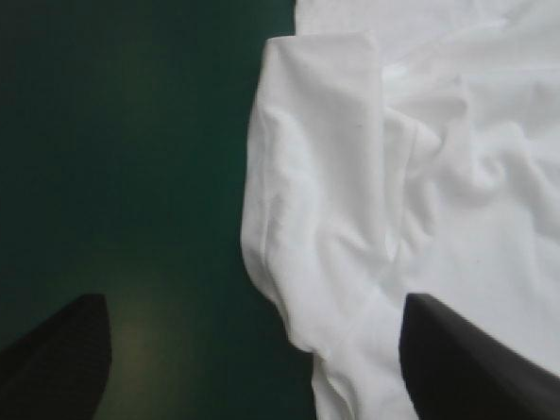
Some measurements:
In the wrist camera view, aligning the jaws with the white T-shirt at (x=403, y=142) takes a move of 9cm to the right and 0cm up.
To be level with the white T-shirt, the gripper must still advance 18cm.
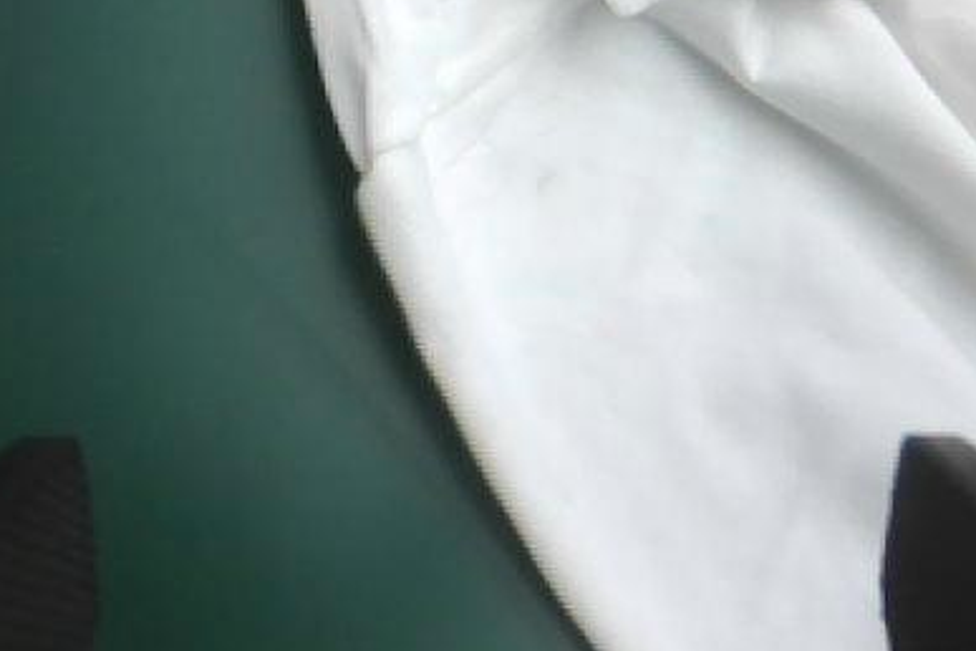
To be level with the white T-shirt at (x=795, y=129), the gripper must still advance 16cm.
